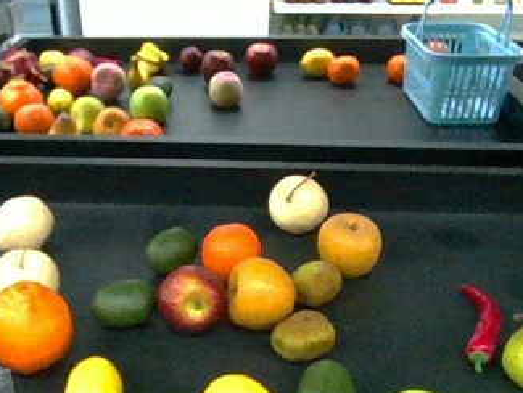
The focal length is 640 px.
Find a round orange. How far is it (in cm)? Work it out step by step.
Location: (261, 290)
Edges: (261, 258), (261, 329)
Span in pixels = 329 - 258 = 71 px
True span ~ 8.4 cm
Distance = focal length * true span / span in pixels = 640 * 8.4 / 71 = 75.7 cm
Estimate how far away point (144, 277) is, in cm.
86.0
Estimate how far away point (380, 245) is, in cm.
85.3
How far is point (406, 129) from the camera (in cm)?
128.9
